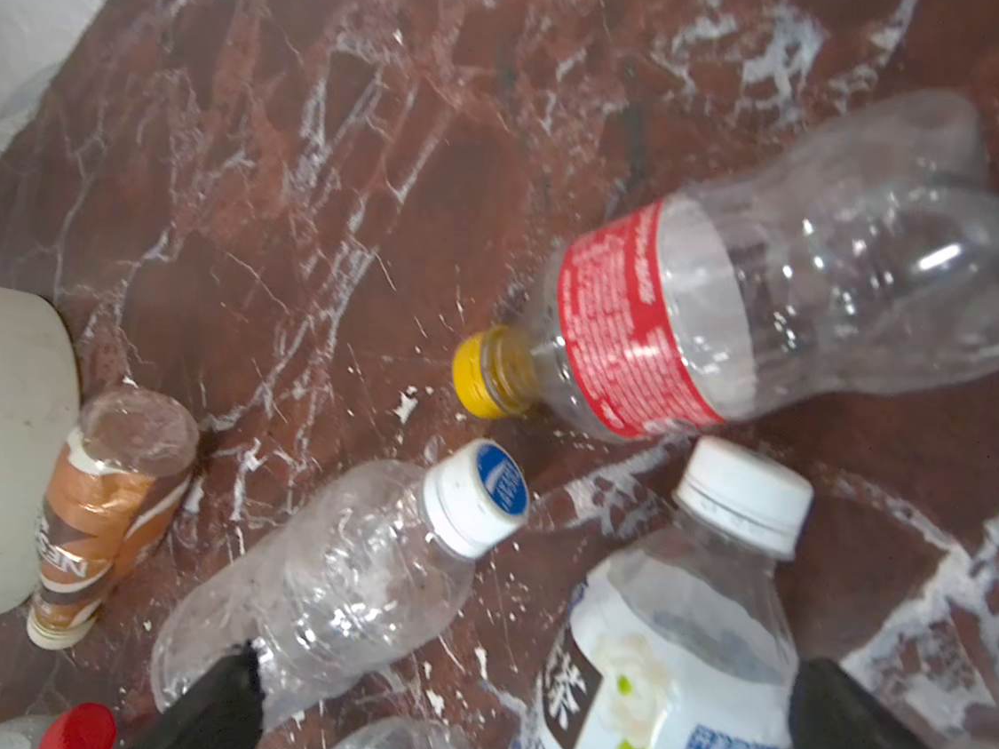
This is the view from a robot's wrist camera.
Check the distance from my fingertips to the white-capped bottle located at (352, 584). 112 millimeters
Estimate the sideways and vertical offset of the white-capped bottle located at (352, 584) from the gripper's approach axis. 50 millimeters left and 63 millimeters down
